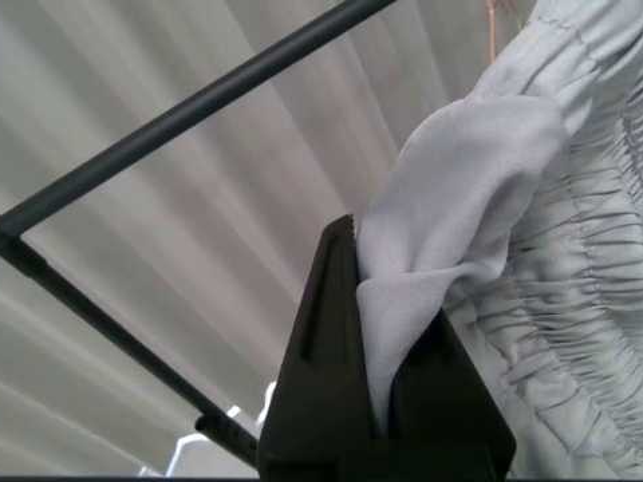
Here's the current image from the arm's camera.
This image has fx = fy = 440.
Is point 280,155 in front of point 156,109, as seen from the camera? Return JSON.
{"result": false}
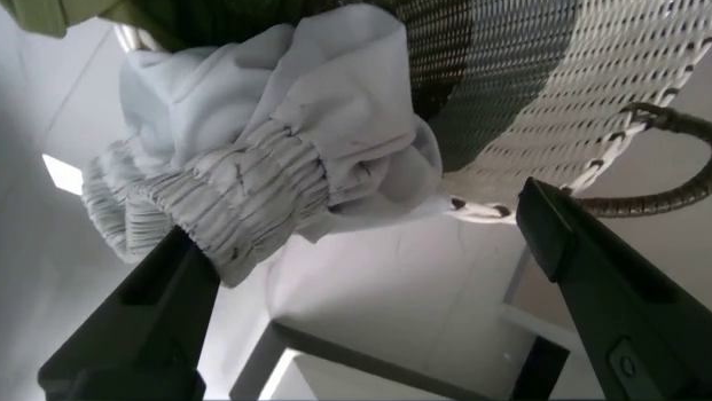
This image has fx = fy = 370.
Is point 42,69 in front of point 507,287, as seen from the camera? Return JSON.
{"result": true}
